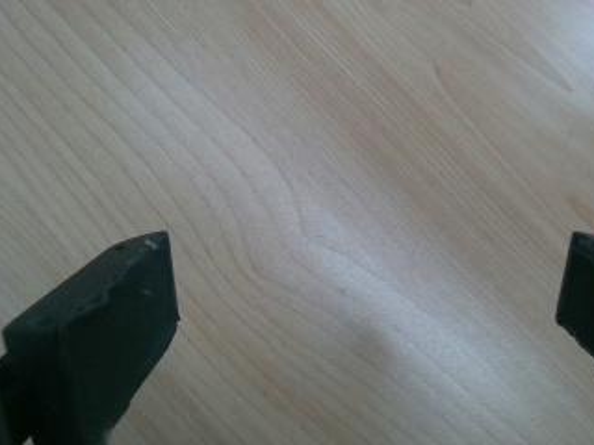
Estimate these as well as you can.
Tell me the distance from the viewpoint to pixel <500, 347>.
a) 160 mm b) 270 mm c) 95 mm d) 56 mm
a)
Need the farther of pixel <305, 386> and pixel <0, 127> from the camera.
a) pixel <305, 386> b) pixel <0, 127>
b)
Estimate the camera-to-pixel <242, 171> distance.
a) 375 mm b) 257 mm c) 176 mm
c)
